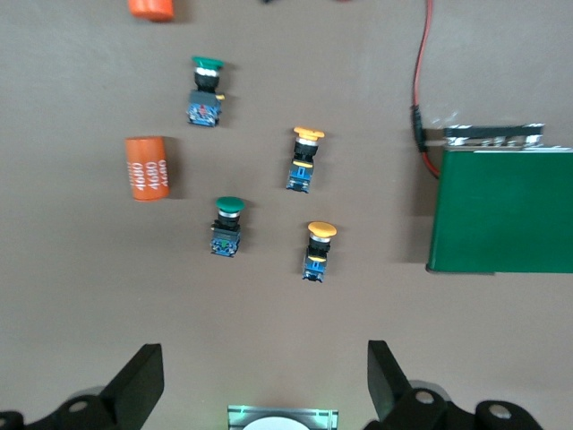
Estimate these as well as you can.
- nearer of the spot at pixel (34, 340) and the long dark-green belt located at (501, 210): The long dark-green belt located at (501, 210).
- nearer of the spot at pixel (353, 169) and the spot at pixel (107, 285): The spot at pixel (353, 169).
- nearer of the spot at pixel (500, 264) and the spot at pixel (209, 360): The spot at pixel (500, 264).
